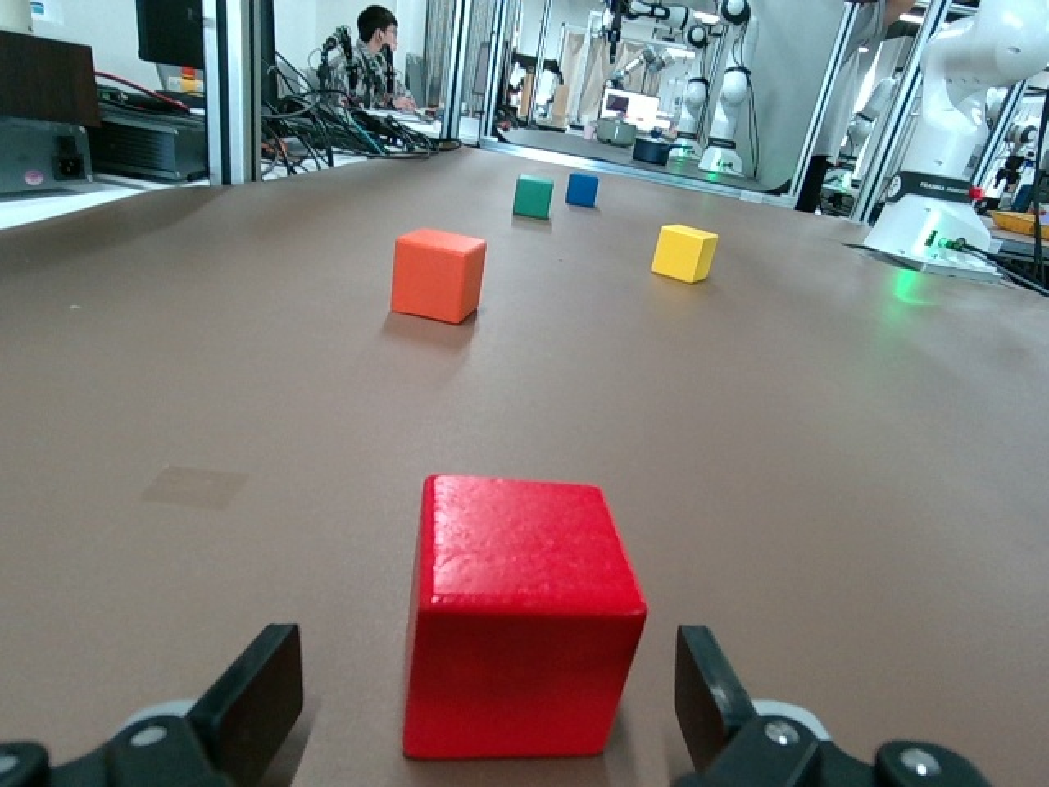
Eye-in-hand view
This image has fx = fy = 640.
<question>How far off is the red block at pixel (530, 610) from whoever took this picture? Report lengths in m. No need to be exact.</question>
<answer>0.13</answer>
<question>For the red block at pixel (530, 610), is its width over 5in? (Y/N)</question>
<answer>N</answer>
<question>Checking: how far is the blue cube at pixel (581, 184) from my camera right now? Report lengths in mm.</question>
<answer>1072</answer>
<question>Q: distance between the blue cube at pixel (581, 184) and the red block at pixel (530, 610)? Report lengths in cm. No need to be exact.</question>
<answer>103</answer>
